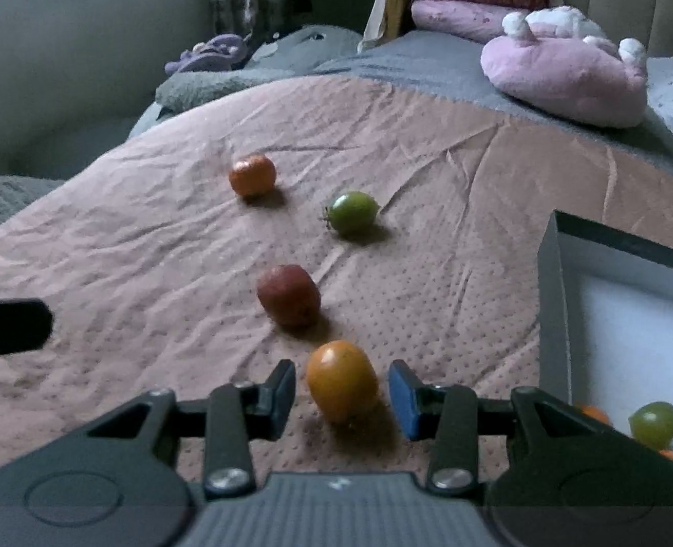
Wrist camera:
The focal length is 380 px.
range to the box @ (x=548, y=314) (inches) = 7.8
further back: the red fruit @ (x=287, y=295) or the tangerine @ (x=251, y=176) = tangerine
the pink bedspread @ (x=140, y=268) vs the orange tomato @ (x=341, y=387) farther = pink bedspread
pixel (x=620, y=531) → the box @ (x=548, y=314) length (inches) = 7.3
viewer distance to the green tomato @ (x=352, y=212) (inches) = 10.6
distant one of pixel (x=181, y=303), pixel (x=409, y=461) = pixel (x=181, y=303)
closer one (pixel (x=620, y=531), pixel (x=377, y=225)) = pixel (x=620, y=531)
pixel (x=386, y=280) depth estimate (inches) = 9.6
